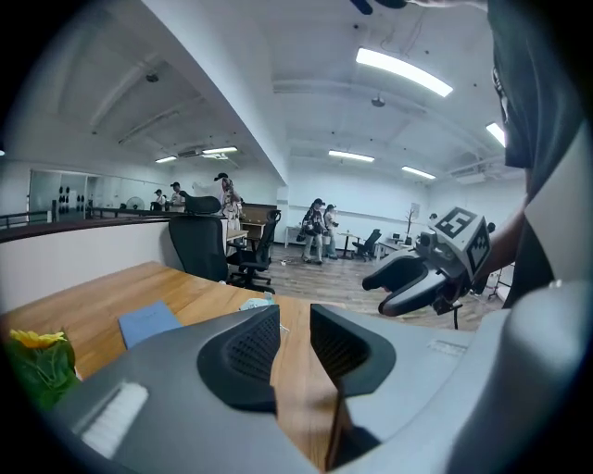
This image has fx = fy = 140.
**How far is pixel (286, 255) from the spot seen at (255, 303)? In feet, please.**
11.2 feet

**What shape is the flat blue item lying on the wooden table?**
It looks roughly rectangular.

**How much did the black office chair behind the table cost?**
I can't tell its price from the photo.

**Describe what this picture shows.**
A wide-angle view from a gripper over a wooden table shows a yellow flower with green leaves and a flat blue item, with a second gripper on the right and people, desks and black office chairs in the large white room behind.

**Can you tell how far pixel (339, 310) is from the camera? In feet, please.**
0.3 feet

